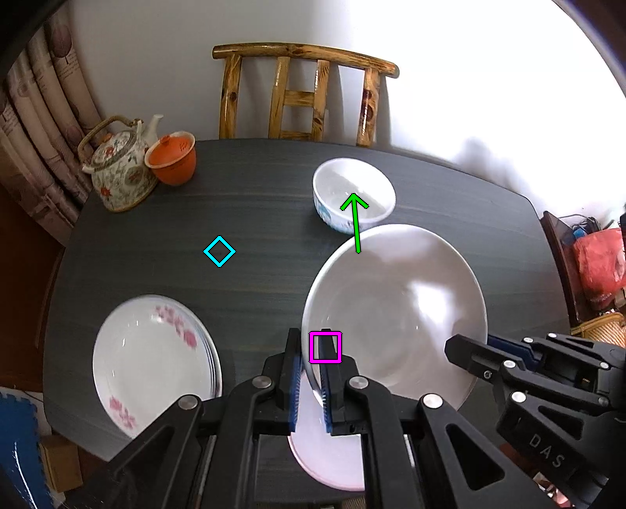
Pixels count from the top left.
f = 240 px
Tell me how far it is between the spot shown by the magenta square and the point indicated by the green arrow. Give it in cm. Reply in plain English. Around 30.5 cm.
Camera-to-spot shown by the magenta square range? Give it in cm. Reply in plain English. 9.5 cm from the camera.
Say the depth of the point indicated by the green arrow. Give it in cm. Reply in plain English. Around 35.5 cm.
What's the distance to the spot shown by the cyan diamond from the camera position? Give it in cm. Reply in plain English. About 31.3 cm.
